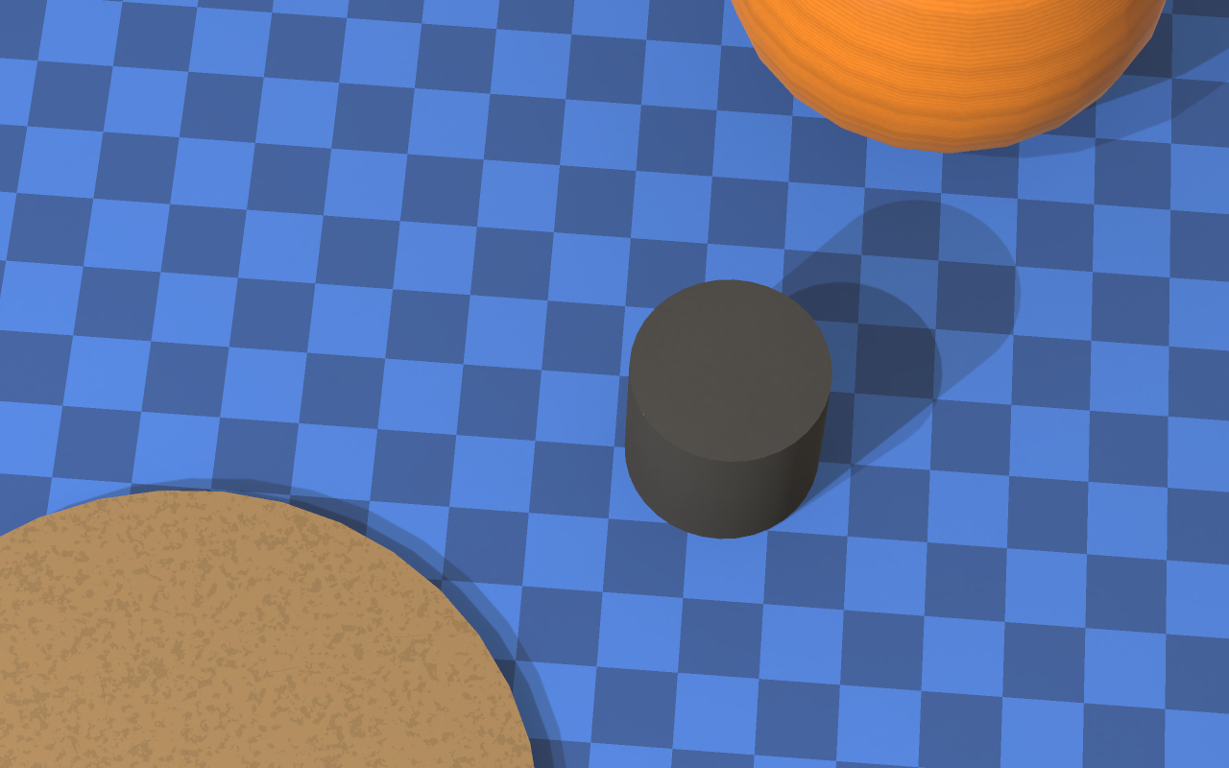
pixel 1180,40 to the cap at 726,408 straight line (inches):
4.2
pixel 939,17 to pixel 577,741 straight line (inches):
4.3
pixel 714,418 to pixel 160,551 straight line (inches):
3.1
